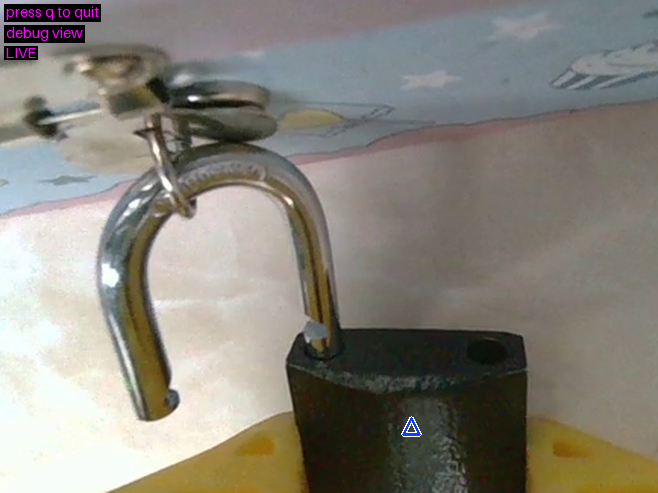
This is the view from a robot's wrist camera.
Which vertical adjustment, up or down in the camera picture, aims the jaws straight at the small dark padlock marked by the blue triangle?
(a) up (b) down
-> (a)
